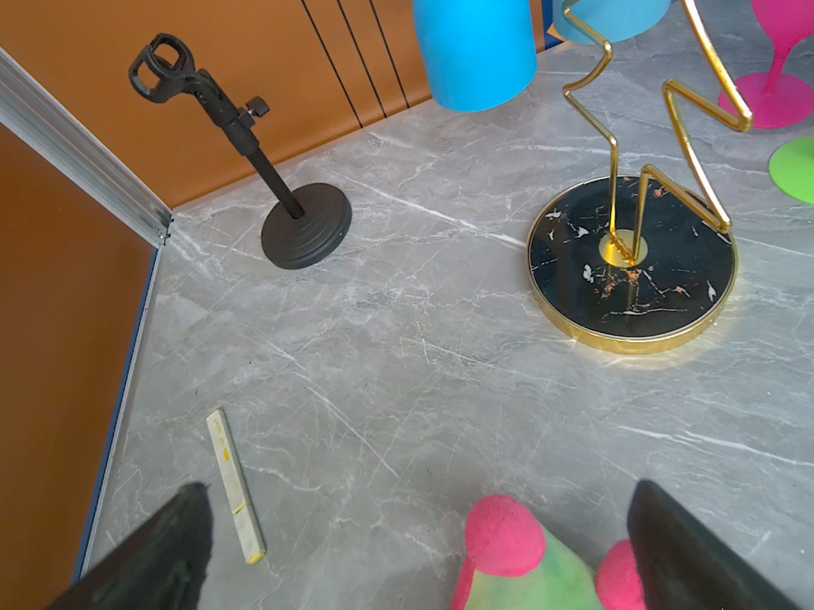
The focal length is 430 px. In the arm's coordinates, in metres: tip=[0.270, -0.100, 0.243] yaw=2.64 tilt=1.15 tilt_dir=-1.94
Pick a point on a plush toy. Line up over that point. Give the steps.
Plush toy: pixel (532, 602)
Spot straight below the gripper: (506, 573)
Offset right in the picture ≈ 0.009 m
Offset up in the picture ≈ -0.011 m
Picture right, in the arm's axes = (cos(yaw), sin(yaw)) = (cos(2.64), sin(2.64)) = (-0.877, 0.481)
Picture up, in the arm's axes = (-sin(yaw), cos(yaw)) = (-0.481, -0.877)
Move = offset right × picture right + offset up × picture up = 0.009 × (-0.877, 0.481) + (-0.011) × (-0.481, -0.877) = (-0.003, 0.014) m
Target = tip + move = (0.270, -0.100) + (-0.003, 0.014) = (0.267, -0.086) m
Length of the move = √((-0.003)² + 0.014²) = 0.014 m
Lined up already (within 0.02 m)? 0.014 < 0.02, so yes
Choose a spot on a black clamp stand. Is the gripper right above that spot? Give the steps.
Black clamp stand: pixel (306, 225)
Spot straight below the gripper: (506, 573)
Offset right in the picture ≈ -0.189 m
Offset up in the picture ≈ 0.310 m
Picture right, in the arm's axes = (cos(yaw), sin(yaw)) = (cos(2.64), sin(2.64)) = (-0.877, 0.481)
Picture up, in the arm's axes = (-sin(yaw), cos(yaw)) = (-0.481, -0.877)
Move = offset right × picture right + offset up × picture up = -0.189 × (-0.877, 0.481) + 0.310 × (-0.481, -0.877) = (0.017, -0.363) m
Target = tip + move = (0.270, -0.100) + (0.017, -0.363) = (0.287, -0.463) m
Length of the move = √(0.017² + (-0.363)²) = 0.363 m
Lined up (within 0.02 m)? 0.363 ≥ 0.02, so no
